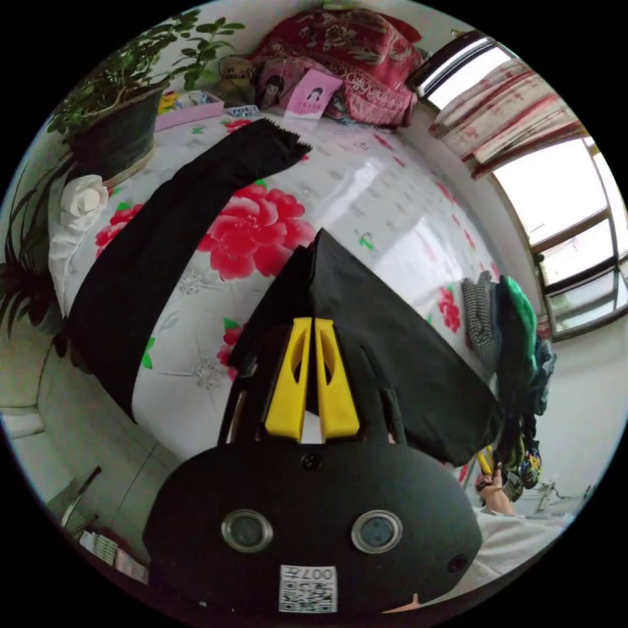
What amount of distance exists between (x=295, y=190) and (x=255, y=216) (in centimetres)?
13.1

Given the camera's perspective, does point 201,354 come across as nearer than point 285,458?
No

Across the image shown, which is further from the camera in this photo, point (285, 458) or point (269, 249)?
point (269, 249)

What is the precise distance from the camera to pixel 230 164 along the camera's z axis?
273mm

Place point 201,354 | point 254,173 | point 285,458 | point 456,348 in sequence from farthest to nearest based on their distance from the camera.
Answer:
point 456,348 → point 254,173 → point 201,354 → point 285,458

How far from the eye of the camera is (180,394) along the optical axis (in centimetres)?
19.0

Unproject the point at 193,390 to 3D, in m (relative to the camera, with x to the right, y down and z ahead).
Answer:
(-0.162, 0.091, 0.199)

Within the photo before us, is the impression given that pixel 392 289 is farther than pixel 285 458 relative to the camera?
Yes

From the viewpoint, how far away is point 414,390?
14.15 inches

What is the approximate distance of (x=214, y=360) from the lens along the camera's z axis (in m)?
0.221

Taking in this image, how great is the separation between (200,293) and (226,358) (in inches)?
3.95

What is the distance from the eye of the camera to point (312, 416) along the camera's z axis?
0.861ft

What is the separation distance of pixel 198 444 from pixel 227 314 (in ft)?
0.611

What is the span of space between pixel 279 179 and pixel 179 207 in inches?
8.92

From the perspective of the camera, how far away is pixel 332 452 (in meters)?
0.049

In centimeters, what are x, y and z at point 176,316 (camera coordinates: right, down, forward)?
(-19.5, -0.6, 21.1)

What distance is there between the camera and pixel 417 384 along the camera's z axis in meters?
0.367

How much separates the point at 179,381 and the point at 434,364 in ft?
1.711

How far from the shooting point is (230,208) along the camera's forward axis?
279 mm

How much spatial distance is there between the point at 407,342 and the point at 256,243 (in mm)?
360

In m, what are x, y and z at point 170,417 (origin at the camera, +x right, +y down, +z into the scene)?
(-0.192, 0.125, 0.175)

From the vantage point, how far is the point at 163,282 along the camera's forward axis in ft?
0.676

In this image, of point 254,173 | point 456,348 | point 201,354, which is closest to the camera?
point 201,354
